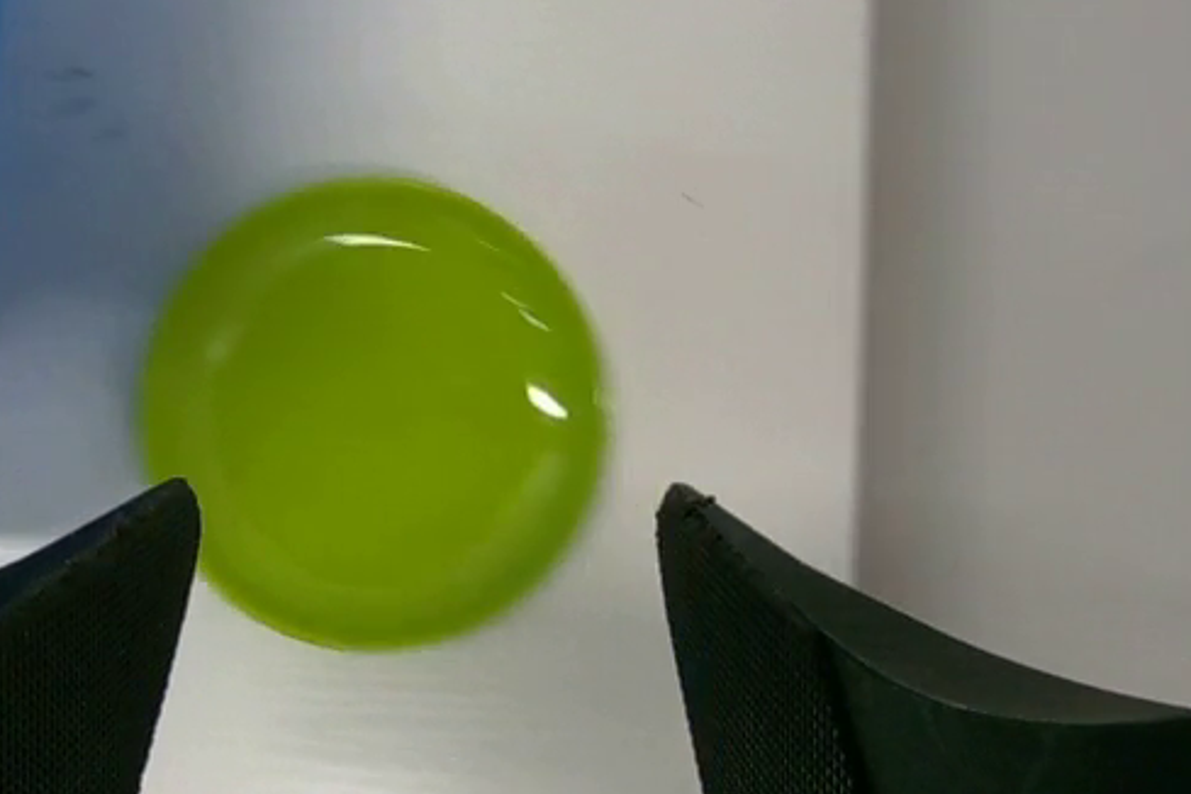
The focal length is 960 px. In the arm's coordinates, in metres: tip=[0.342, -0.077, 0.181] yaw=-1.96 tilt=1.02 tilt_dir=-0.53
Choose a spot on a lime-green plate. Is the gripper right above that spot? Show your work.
Lime-green plate: at (373, 388)
Going straight down, the gripper lands at: (328, 506)
Error right in the image: about 0.013 m
Error up in the image: about 0.039 m
Image right, in the arm's axes = (cos(yaw), sin(yaw)) = (cos(-1.96), sin(-1.96)) = (-0.379, -0.925)
Image up, in the arm's axes = (-sin(yaw), cos(yaw)) = (0.925, -0.379)
Move = error right * image right + error up * image up = 0.013 * (-0.379, -0.925) + 0.039 * (0.925, -0.379) = (0.031, -0.027) m
New position = tip + move = (0.342, -0.077) + (0.031, -0.027) = (0.373, -0.104) m
Distance to move = sqrt(0.031^2 + (-0.027)^2) = 0.041 m
Lined up (within 0.02 m)? 0.041 >= 0.02, so no
